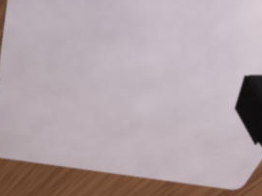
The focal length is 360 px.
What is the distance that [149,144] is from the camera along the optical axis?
0.45m

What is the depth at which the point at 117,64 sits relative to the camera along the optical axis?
14.53 inches

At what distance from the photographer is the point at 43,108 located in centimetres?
39.1

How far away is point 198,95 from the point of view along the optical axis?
409 mm

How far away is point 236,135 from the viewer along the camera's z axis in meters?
0.45
